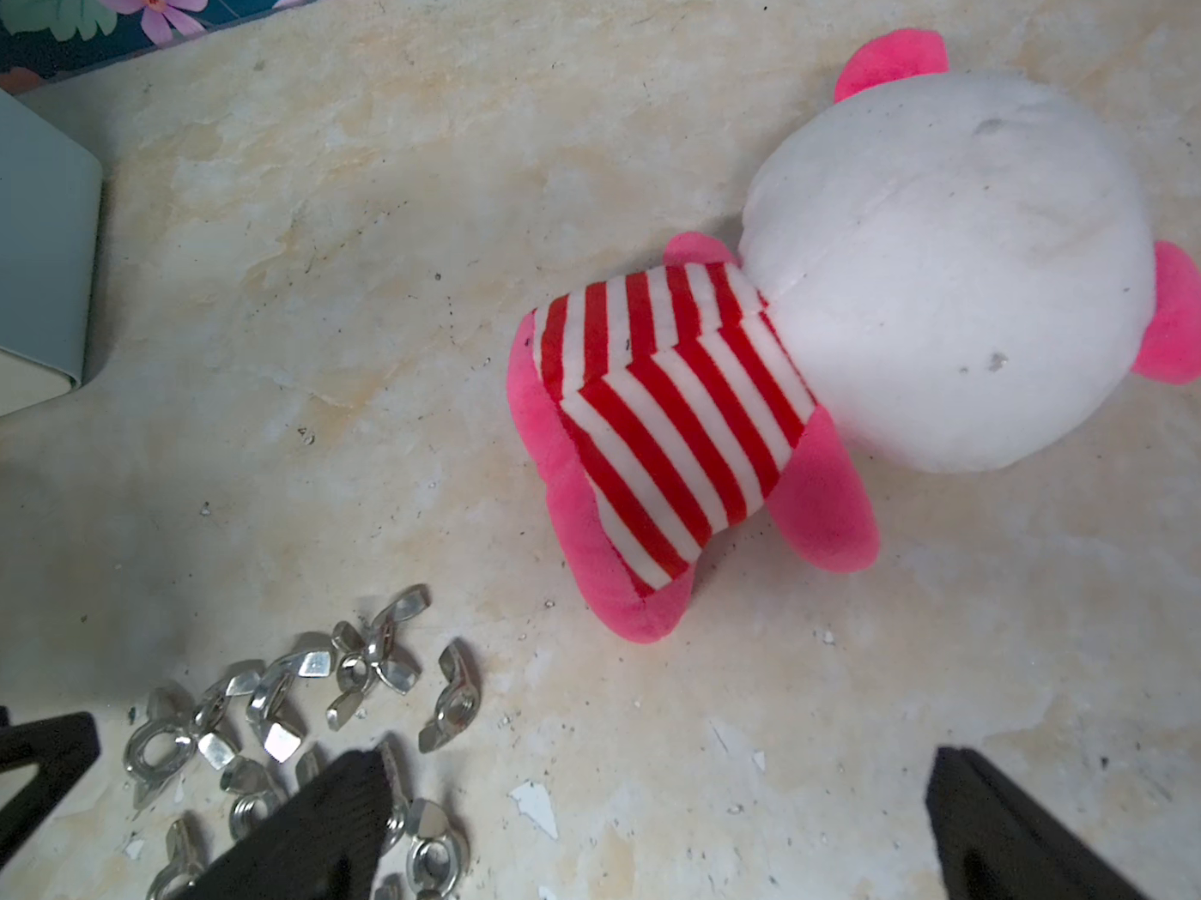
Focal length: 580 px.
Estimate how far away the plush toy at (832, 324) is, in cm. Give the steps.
Real size ~ 16.5 cm
Edge pixels: (546, 489), (1123, 158)
Size in the image = sqrt((1123 - 546)**2 + (489 - 158)**2) = 665 px
Distance = focal length * real size / size in the image = 580 * 16.5 / 665 = 14.4 cm
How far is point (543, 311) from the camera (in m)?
0.17
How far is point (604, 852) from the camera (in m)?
0.19
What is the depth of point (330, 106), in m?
0.31
